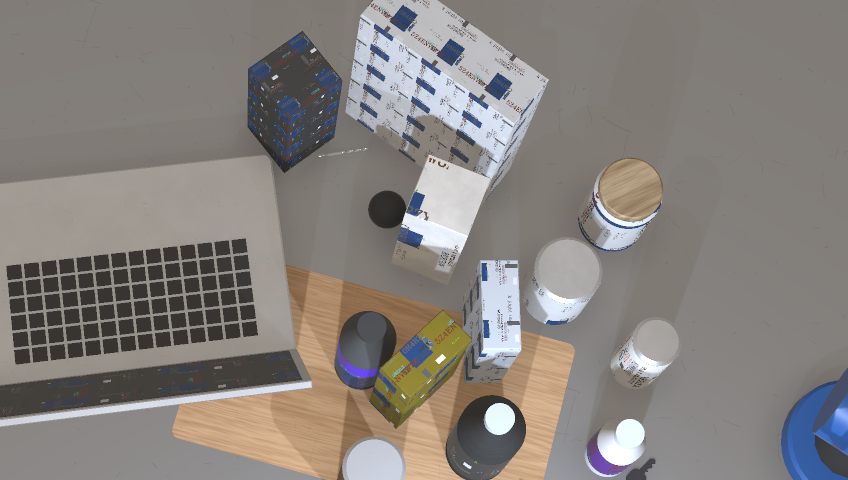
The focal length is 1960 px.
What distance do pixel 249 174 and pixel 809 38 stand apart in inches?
26.91

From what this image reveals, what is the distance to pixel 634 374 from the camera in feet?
6.960

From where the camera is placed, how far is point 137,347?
2.137 meters

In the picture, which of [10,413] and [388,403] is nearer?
[10,413]

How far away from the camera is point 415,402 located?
2073 millimetres

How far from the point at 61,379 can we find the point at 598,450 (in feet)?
1.900

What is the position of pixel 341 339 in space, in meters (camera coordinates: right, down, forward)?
(-0.086, 0.103, 2.041)

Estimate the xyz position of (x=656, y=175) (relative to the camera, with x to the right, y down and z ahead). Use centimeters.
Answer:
(25.1, -7.0, 212.1)

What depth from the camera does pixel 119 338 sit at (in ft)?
7.016

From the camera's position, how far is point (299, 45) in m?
2.060

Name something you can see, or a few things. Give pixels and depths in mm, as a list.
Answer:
- box (439, 219): 2009 mm
- can (561, 280): 2100 mm

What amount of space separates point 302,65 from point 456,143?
0.185 m

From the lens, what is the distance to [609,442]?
6.752ft

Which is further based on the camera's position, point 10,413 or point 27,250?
point 27,250

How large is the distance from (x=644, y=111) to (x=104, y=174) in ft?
2.046

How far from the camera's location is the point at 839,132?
2294mm

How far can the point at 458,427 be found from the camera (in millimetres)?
2023
